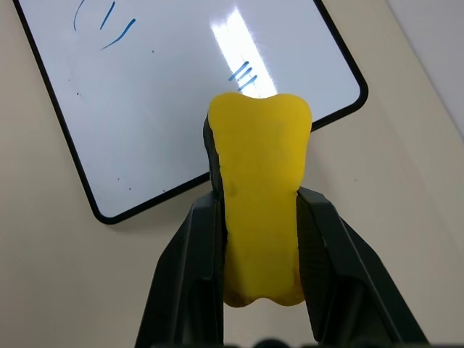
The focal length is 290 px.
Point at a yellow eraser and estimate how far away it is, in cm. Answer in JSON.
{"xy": [259, 182], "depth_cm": 8.9}
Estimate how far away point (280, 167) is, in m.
0.09
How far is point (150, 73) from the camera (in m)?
0.19
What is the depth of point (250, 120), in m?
0.10
